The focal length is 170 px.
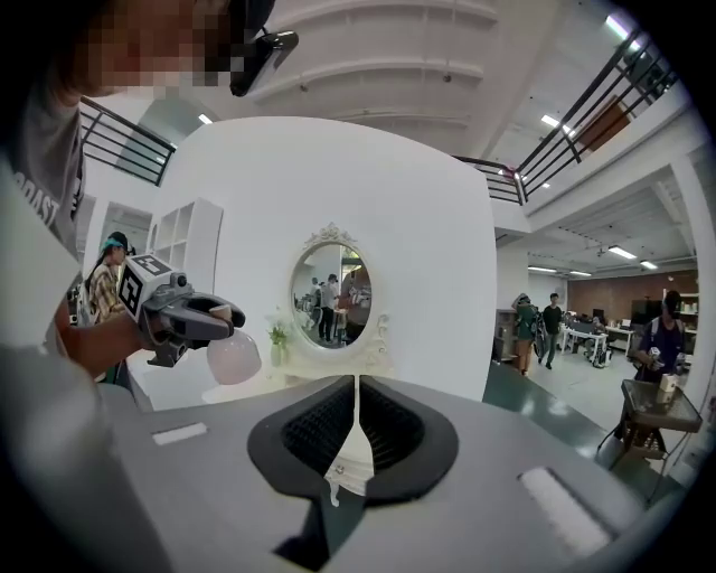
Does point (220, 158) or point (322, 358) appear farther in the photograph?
point (220, 158)

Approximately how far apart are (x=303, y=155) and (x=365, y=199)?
0.621m

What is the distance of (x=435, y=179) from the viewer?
858 mm

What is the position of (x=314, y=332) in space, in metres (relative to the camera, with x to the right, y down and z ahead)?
(-0.252, 0.258, 0.943)

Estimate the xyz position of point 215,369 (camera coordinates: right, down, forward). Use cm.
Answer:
(-20.1, 11.5, 18.2)

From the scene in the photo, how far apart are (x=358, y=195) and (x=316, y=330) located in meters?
0.828

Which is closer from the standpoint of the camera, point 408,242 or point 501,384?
point 408,242

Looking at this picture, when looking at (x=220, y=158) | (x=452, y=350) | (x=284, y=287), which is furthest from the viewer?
(x=220, y=158)

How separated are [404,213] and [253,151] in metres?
1.405

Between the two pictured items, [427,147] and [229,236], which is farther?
[229,236]

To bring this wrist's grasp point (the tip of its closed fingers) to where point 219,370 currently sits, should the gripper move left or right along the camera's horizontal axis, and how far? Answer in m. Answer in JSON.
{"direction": "left", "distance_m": 0.187}

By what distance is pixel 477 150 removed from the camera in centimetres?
332.8

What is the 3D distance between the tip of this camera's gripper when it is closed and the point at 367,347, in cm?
78.5

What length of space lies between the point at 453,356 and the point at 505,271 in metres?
4.137

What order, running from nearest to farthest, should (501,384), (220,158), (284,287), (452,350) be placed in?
(452,350), (284,287), (220,158), (501,384)

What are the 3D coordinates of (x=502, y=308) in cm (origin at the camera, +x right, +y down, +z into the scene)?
(352.1, 49.0, 339.1)

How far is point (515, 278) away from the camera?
132.86 inches

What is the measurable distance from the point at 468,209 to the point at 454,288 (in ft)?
1.542

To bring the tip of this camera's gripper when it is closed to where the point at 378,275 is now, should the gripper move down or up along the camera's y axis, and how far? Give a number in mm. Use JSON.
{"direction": "up", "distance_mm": 117}

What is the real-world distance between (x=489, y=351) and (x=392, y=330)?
588 millimetres

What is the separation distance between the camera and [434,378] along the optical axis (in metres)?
0.825

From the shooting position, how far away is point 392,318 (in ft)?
2.831

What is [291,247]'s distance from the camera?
38.27 inches

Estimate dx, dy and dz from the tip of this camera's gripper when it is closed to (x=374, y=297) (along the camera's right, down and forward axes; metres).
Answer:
(0.086, -0.008, 0.747)

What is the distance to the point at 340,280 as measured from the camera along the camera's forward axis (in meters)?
0.921

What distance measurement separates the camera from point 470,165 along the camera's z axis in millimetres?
2592

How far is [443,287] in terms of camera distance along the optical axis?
837 millimetres
